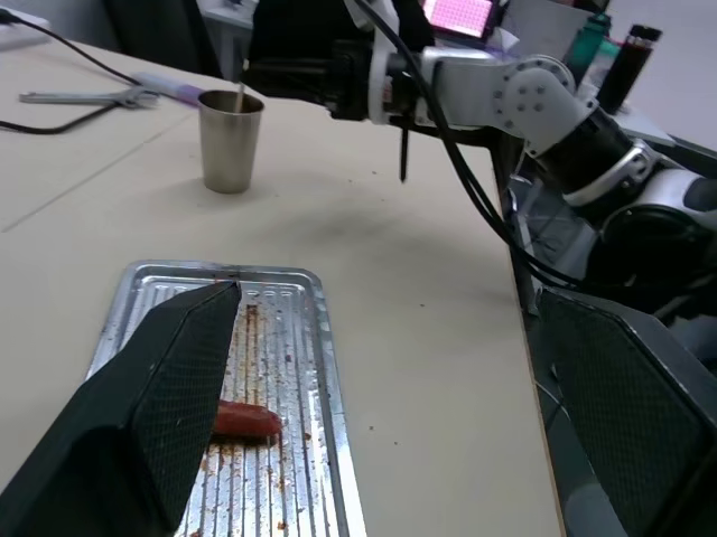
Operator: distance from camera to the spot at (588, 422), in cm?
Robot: I'd say 8.0 centimetres.
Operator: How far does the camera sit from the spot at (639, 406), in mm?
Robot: I'd estimate 67 millimetres.
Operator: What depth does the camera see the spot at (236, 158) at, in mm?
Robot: The depth is 404 millimetres.
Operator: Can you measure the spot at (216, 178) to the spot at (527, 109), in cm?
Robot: Somewhere around 27.3 centimetres.
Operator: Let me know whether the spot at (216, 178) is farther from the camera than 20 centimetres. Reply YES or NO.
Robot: YES
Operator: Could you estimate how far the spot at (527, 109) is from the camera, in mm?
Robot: Depth: 314 millimetres.
